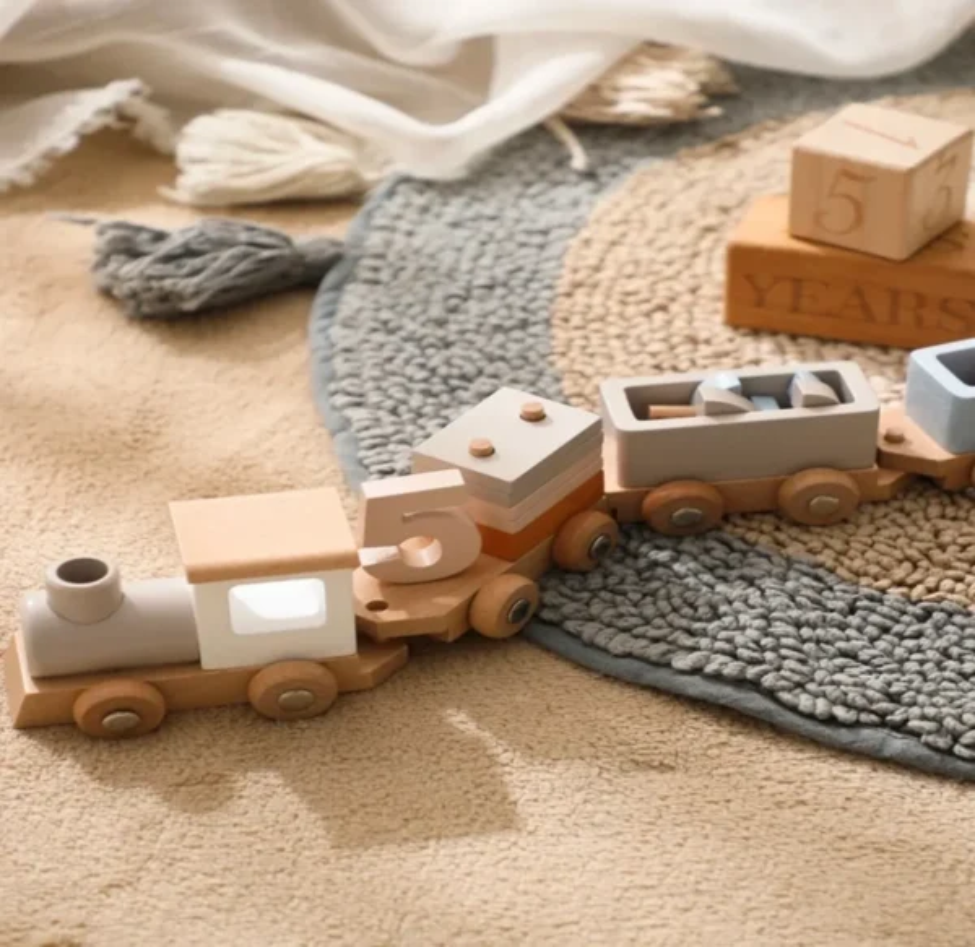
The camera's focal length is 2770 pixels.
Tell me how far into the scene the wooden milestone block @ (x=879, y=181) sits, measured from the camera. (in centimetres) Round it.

91 centimetres.

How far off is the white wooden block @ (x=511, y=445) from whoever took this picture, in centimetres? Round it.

82 centimetres.

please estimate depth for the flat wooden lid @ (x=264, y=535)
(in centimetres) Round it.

77 centimetres.

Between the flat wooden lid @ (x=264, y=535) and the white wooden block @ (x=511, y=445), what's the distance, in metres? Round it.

0.09 metres.

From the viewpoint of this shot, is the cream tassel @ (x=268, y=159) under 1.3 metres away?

Yep.

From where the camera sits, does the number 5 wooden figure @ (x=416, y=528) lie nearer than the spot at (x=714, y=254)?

Yep.

